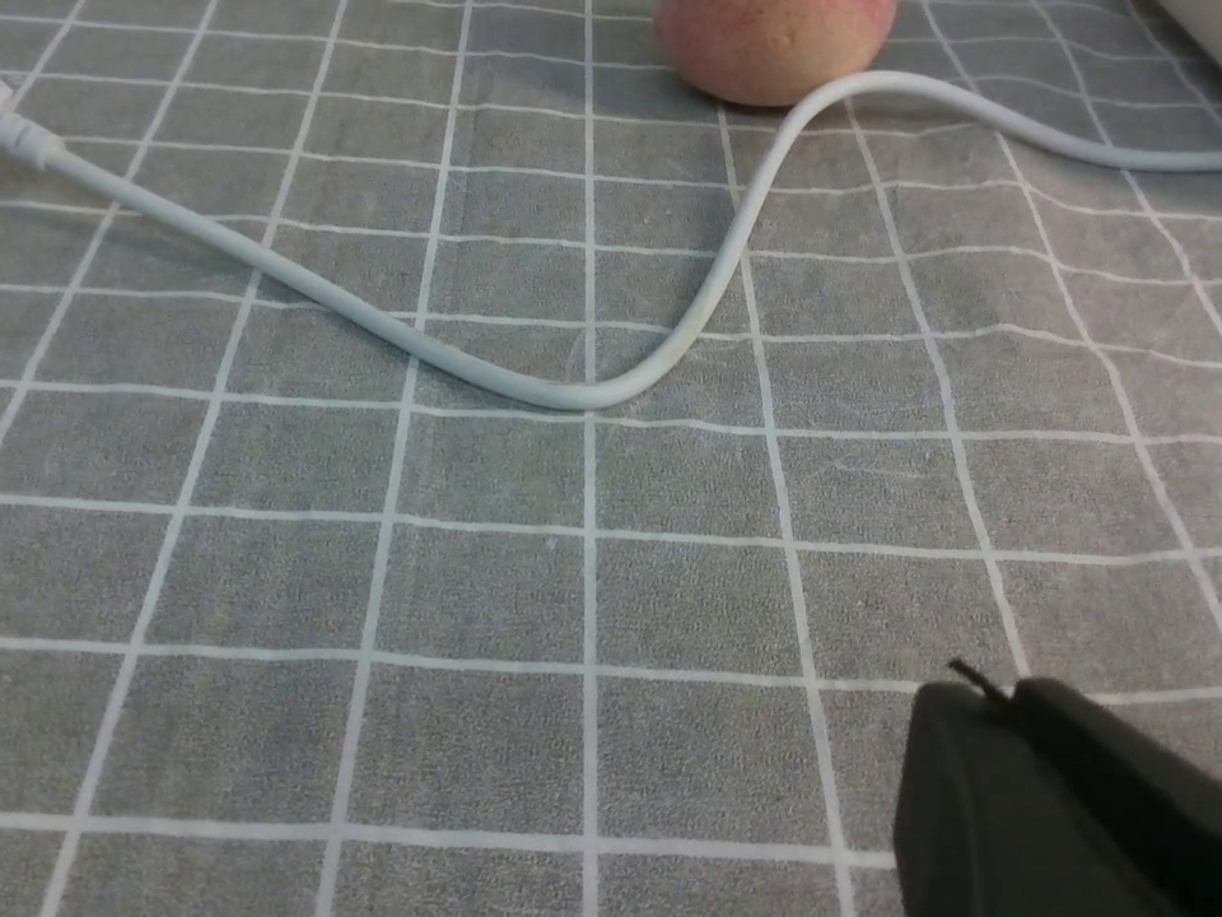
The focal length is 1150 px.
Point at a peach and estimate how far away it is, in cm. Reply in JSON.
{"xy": [754, 49], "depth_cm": 38.0}
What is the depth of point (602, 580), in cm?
24.7
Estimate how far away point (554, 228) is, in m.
0.336
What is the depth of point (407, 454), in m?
0.265
